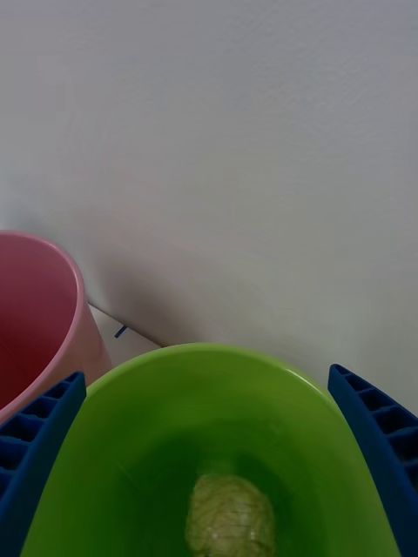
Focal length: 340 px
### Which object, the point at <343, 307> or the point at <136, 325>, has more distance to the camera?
The point at <136, 325>

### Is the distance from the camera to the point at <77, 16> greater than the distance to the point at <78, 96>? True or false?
False

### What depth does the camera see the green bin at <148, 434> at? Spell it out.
Two hundred twenty-seven millimetres

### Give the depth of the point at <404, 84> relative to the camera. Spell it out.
One hundred fifty-nine millimetres

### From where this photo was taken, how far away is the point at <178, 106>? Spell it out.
Two hundred thirty millimetres

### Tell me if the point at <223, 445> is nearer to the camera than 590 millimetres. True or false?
True

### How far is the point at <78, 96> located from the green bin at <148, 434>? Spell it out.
Two hundred sixty-two millimetres

